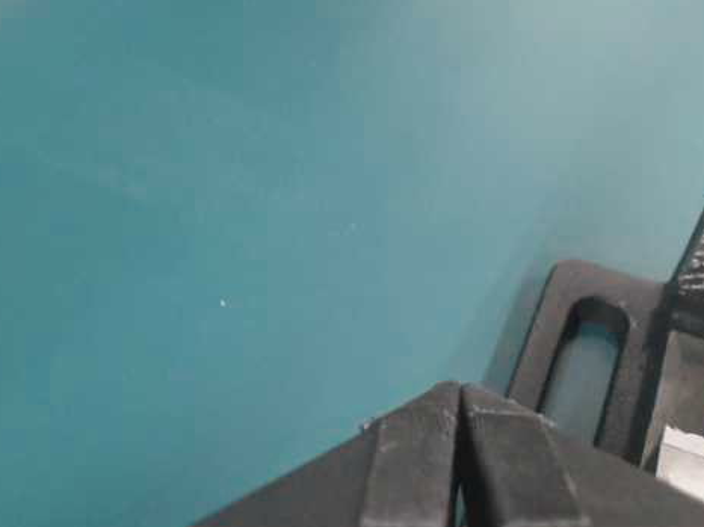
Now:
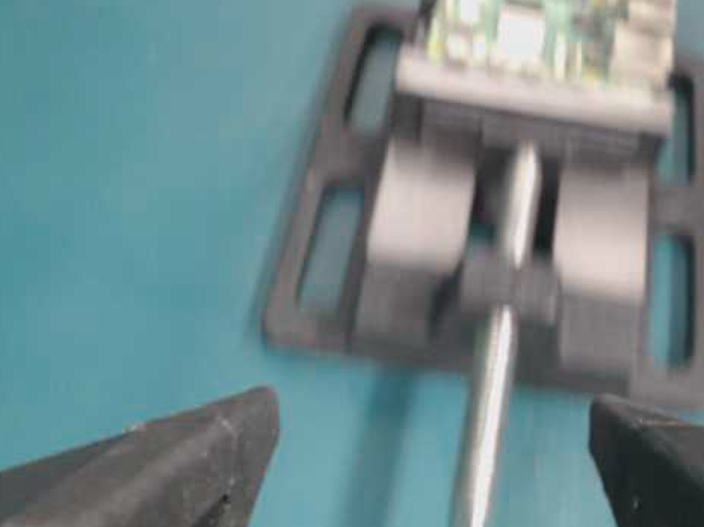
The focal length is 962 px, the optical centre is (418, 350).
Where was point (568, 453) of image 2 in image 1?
out of view
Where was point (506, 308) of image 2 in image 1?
out of view
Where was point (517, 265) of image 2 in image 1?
out of view
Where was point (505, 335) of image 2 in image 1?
out of view
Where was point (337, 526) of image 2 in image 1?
out of view
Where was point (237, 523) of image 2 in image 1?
on the gripper
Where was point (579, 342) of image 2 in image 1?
out of view
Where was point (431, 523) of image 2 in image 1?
out of view
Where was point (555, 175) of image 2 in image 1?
out of view
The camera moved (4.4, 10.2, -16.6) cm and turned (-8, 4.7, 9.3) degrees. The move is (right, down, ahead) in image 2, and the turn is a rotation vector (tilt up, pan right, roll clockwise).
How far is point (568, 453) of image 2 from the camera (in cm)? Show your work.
Same point in image 1: out of view, so can't triangulate
Estimated depth ≈ 34.1 cm
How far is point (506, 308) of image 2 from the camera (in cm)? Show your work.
Same point in image 1: out of view, so can't triangulate
Estimated depth ≈ 30.9 cm
